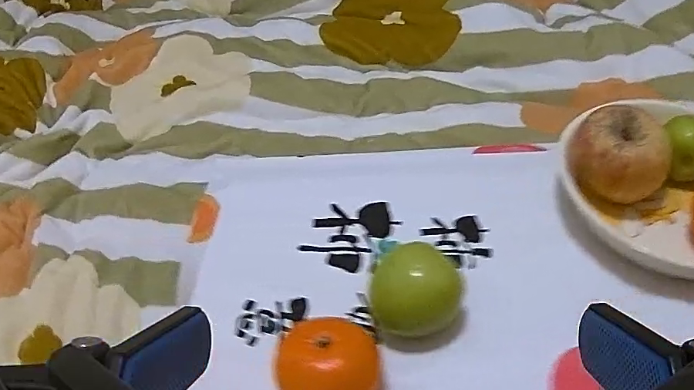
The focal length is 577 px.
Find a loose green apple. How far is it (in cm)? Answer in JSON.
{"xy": [416, 287], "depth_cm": 31.5}
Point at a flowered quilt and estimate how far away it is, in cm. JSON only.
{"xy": [248, 78], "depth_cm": 91.6}
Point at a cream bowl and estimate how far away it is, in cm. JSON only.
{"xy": [649, 251], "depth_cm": 33.5}
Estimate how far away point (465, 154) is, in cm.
48.4
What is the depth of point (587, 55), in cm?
91.2
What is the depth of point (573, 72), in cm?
89.3
